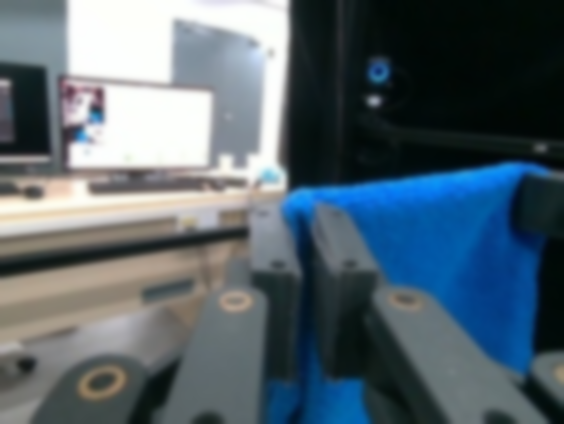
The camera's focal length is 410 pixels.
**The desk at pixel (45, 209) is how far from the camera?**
Around 118 centimeters

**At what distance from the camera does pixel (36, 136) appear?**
Around 142 centimeters

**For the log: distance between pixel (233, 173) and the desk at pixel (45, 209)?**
Around 94 centimeters

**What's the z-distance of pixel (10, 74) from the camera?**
Around 133 centimeters

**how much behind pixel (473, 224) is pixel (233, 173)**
Around 180 centimeters

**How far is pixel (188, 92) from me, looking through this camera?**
Around 168 centimeters

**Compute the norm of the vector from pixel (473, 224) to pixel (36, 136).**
Around 161 centimeters

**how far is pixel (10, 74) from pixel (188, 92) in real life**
Around 64 centimeters

